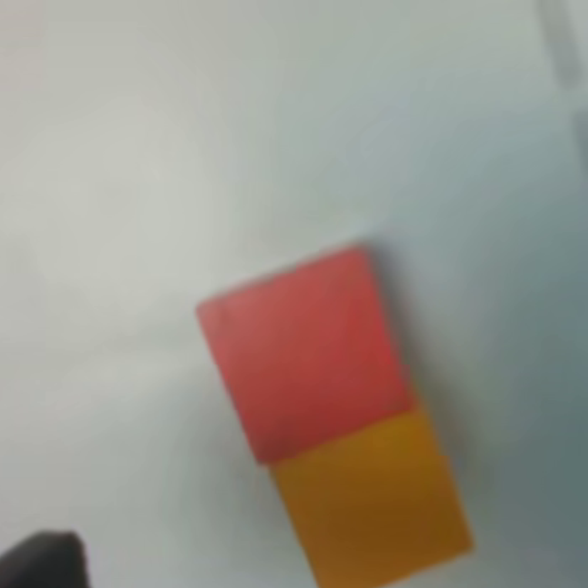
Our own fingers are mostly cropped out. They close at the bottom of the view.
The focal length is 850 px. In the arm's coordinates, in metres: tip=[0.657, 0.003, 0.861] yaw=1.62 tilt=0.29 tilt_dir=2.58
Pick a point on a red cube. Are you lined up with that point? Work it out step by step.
Red cube: at (309, 349)
Going straight down, the gripper lands at: (368, 427)
Error right in the picture ≈ -0.012 m
Error up in the picture ≈ 0.018 m
Picture right, in the arm's axes = (cos(yaw), sin(yaw)) = (cos(1.62), sin(1.62)) = (-0.049, 0.999)
Picture up, in the arm's axes = (-sin(yaw), cos(yaw)) = (-0.999, -0.049)
Move = error right × picture right + error up × picture up = -0.012 × (-0.049, 0.999) + 0.018 × (-0.999, -0.049) = (-0.017, -0.013) m
Target = tip + move = (0.657, 0.003) + (-0.017, -0.013) = (0.640, -0.010) m
Distance to move = √((-0.017)² + (-0.013)²) = 0.021 m
Lined up (within 0.02 m)? 0.021 ≥ 0.02, so no
